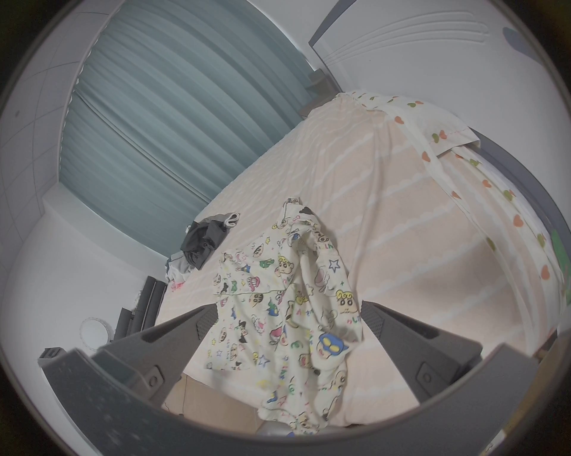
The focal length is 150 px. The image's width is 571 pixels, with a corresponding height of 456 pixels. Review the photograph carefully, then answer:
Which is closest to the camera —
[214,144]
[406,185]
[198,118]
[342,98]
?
[406,185]

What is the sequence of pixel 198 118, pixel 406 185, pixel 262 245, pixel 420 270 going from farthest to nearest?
pixel 198 118 > pixel 262 245 > pixel 406 185 > pixel 420 270

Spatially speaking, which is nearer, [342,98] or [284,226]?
[284,226]

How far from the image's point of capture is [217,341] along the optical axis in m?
0.389

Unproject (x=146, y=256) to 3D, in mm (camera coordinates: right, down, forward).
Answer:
(-2339, 487, 2013)

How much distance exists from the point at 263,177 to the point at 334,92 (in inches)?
36.21

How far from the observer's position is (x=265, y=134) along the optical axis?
1.342 m

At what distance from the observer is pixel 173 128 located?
1.121m

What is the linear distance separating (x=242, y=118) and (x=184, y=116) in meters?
0.558

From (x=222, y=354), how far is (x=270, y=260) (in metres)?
0.320

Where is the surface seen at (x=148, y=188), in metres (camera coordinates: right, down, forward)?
(-1.683, -0.487, 1.467)

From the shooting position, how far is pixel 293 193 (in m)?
0.511

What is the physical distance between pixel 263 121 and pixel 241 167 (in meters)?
0.519

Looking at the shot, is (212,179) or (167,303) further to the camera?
(212,179)

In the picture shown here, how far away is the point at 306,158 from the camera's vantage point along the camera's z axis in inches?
21.05

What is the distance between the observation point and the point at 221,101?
1058 millimetres

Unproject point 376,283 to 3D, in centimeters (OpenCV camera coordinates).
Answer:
(15.2, 9.2, 22.3)

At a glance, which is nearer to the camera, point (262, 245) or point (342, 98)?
point (262, 245)

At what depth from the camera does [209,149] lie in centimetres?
134.5

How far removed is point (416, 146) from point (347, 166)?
160mm

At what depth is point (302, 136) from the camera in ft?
2.032

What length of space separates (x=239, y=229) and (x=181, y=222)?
1.745 meters

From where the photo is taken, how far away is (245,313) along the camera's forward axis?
0.371 metres
